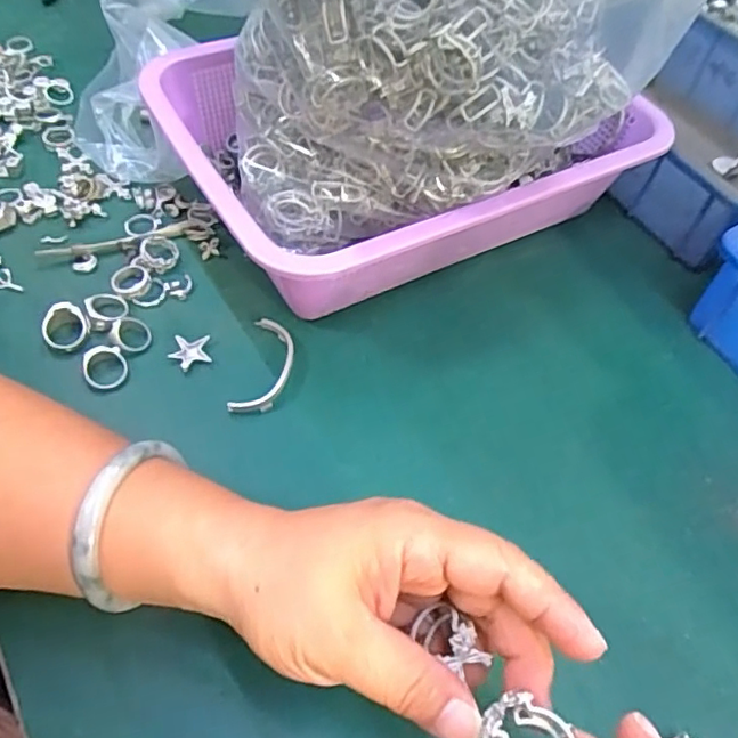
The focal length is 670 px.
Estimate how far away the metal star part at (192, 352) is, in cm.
38.6
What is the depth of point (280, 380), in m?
0.379
